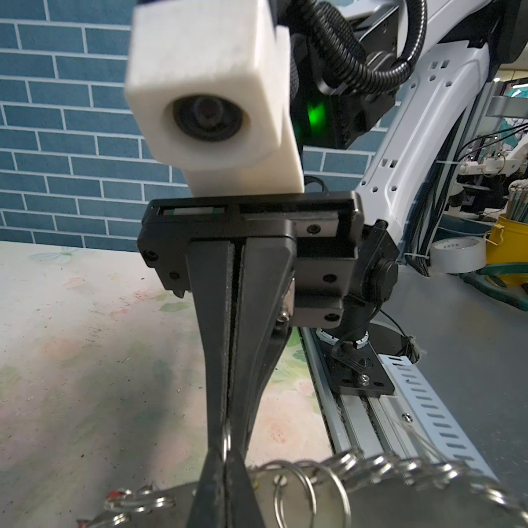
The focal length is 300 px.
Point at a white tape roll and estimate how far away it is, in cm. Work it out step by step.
Pixel: (457, 255)
Edge pixels: (457, 237), (457, 273)
Span in pixels = 273 - 237 = 36 px
Physical span ≈ 7.2 cm
Depth = focal length · physical span / span in pixels = 300 · 7.2 / 36 = 60.0 cm
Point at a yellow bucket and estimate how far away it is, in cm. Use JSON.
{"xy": [518, 243], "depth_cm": 58.2}
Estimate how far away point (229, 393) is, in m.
0.102
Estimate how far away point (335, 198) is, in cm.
11.5
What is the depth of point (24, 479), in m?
0.234
